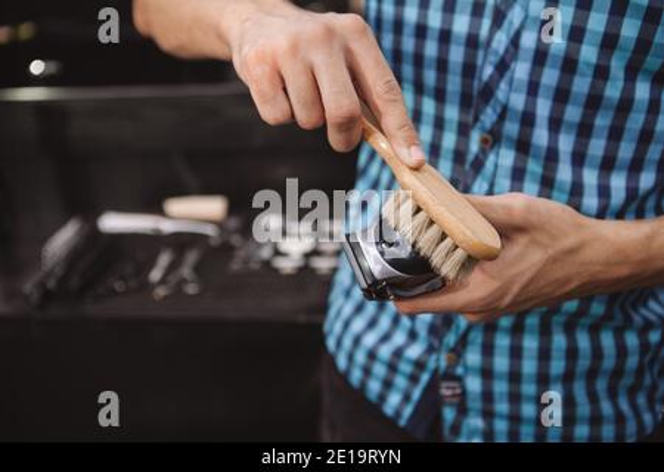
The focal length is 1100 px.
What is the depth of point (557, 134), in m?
0.808
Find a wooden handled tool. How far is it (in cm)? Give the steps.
Pixel: (437, 198)
Endpoints: (363, 124), (496, 255)
Size in pixels = √((496 - 363)² + (255 - 124)²) = 187 px
Real size ≈ 11.7 cm
Distance from the camera = focal length · real size / size in pixels = 1100 · 11.7 / 187 = 68.8 cm
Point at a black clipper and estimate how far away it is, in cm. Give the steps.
Pixel: (388, 264)
Endpoints: (346, 236), (433, 291)
Size in pixels = √((433 - 346)² + (291 - 236)²) = 103 px
Real size ≈ 7.0 cm
Distance from the camera = focal length · real size / size in pixels = 1100 · 7.0 / 103 = 74.8 cm
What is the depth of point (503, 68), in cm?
81.1
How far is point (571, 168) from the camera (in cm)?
81.3
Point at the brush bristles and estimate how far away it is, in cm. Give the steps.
Pixel: (427, 238)
Endpoints: (388, 199), (465, 276)
Size in pixels = √((465 - 388)² + (276 - 199)²) = 109 px
Real size ≈ 7.2 cm
Distance from the camera = focal length · real size / size in pixels = 1100 · 7.2 / 109 = 72.7 cm
